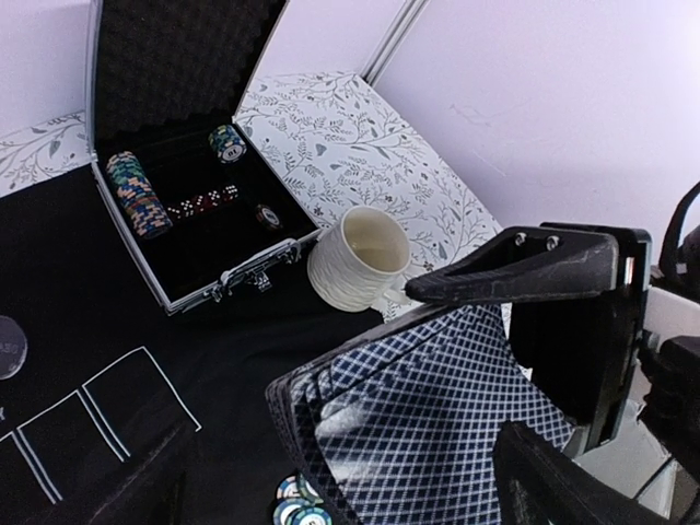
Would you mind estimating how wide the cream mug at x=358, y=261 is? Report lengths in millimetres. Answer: around 114 mm
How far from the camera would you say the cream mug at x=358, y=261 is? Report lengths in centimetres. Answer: around 37.0 cm
